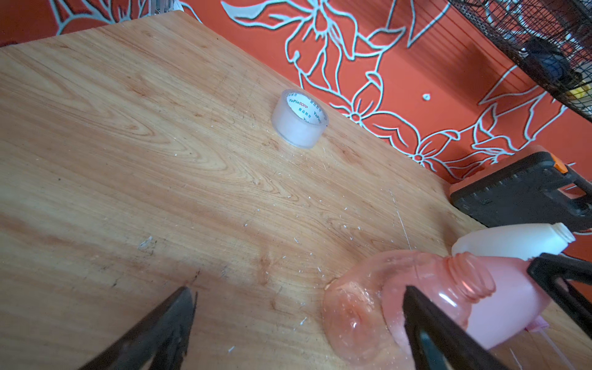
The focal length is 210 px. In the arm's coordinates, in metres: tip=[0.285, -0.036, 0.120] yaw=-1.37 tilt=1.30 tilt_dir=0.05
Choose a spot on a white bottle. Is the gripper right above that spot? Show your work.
White bottle: pixel (523, 240)
Where the gripper would land: (235, 340)
Error right in the picture ≈ 0.376 m
Error up in the picture ≈ 0.126 m
Picture right, in the arm's axes = (cos(yaw), sin(yaw)) = (cos(-1.37), sin(-1.37)) = (0.199, -0.980)
Picture up, in the arm's axes = (-sin(yaw), cos(yaw)) = (0.980, 0.199)
Move = error right × picture right + error up × picture up = 0.376 × (0.199, -0.980) + 0.126 × (0.980, 0.199) = (0.198, -0.343) m
Goal = tip + move = (0.285, -0.036) + (0.198, -0.343) = (0.483, -0.379) m
Distance to move = √(0.198² + (-0.343)²) = 0.396 m
Lined up (within 0.02 m)? 0.396 ≥ 0.02, so no
